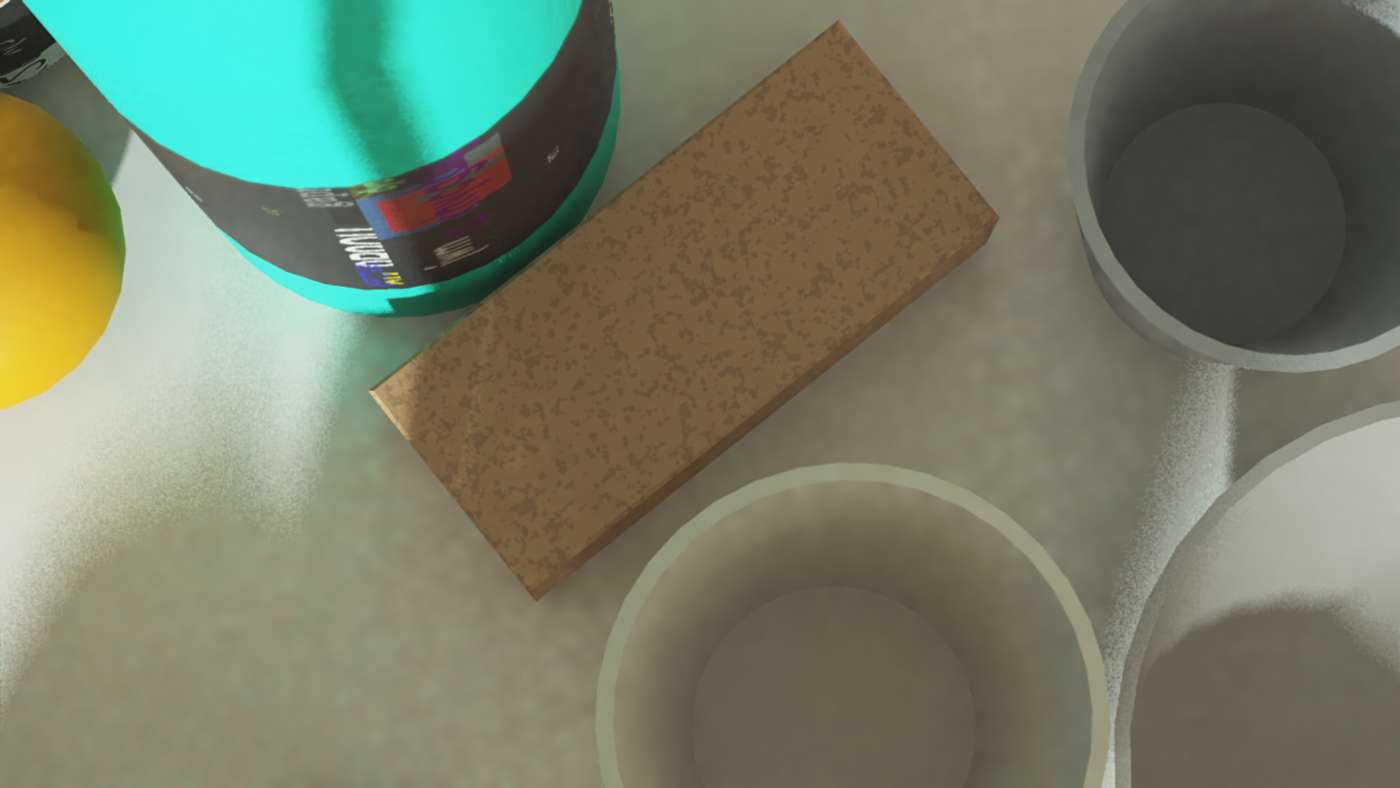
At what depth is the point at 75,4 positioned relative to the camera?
48.1 cm

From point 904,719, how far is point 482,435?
0.329ft

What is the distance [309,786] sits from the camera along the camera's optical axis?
0.707 metres

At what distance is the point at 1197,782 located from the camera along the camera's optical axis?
0.694 meters

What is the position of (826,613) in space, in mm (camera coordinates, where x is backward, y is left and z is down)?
(-707, -25, 43)

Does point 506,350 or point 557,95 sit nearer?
point 557,95

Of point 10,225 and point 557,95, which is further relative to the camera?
point 10,225

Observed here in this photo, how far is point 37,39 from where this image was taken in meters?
0.697

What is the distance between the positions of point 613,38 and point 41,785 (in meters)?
0.185

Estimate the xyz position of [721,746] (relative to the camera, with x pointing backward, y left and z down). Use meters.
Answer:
(-0.704, -0.004, 0.068)

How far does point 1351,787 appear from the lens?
2.307 feet

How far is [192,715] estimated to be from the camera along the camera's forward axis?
0.709m

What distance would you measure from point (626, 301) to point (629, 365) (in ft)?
0.040

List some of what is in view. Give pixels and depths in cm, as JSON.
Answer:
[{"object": "cup", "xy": [1245, 178], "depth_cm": 71.6}]

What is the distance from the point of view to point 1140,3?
63.8 centimetres

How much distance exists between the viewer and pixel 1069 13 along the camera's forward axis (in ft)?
2.375

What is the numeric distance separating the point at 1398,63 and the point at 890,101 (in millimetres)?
94

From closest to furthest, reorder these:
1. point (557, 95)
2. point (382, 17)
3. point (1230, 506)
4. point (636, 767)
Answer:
point (382, 17), point (557, 95), point (636, 767), point (1230, 506)
